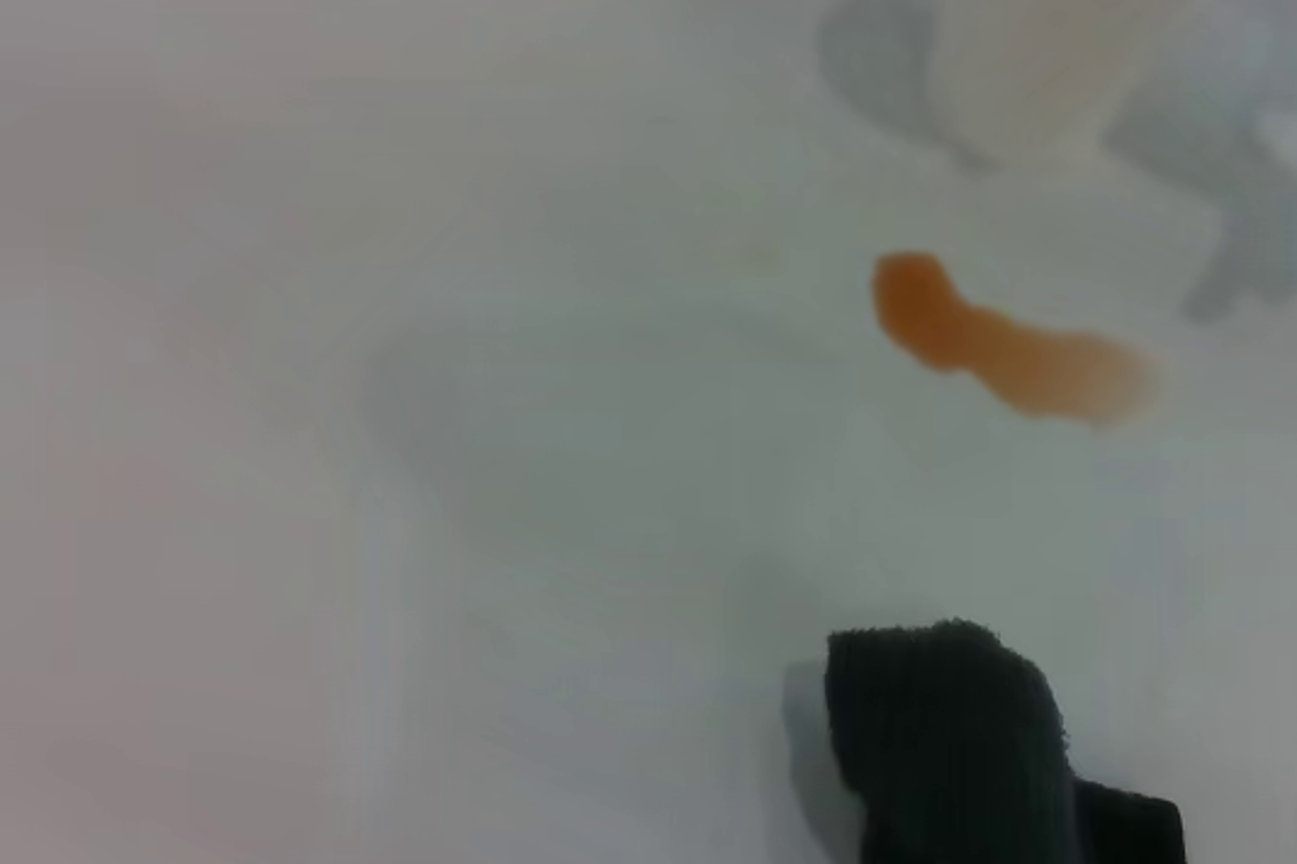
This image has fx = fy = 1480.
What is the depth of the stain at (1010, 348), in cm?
36.0
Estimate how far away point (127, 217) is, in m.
0.329
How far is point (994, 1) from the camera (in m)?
0.359
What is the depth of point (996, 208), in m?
0.394
